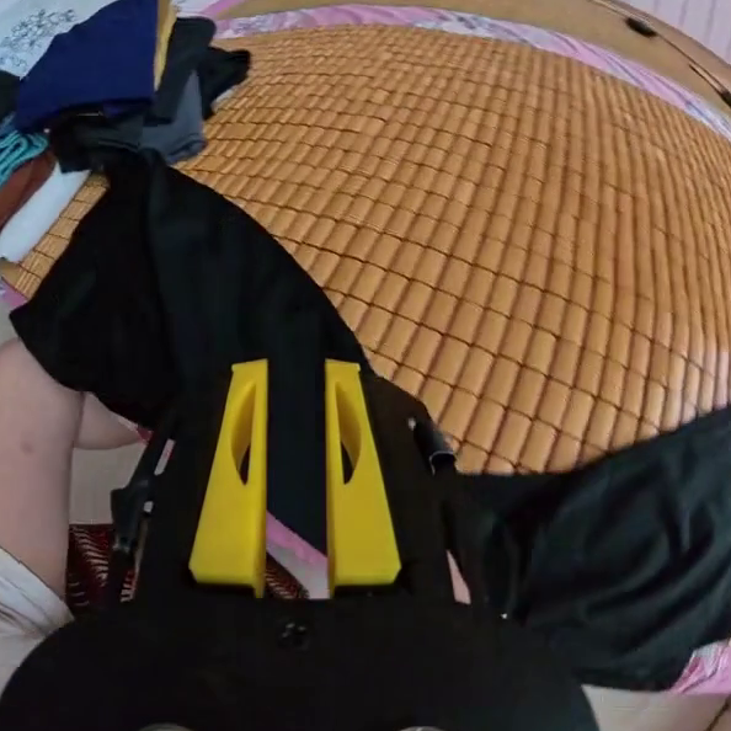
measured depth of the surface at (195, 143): 41.8 cm
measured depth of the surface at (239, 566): 5.6 cm
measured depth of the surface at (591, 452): 23.7 cm
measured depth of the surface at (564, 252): 30.0 cm
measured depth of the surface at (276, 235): 34.8 cm
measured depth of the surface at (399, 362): 27.7 cm
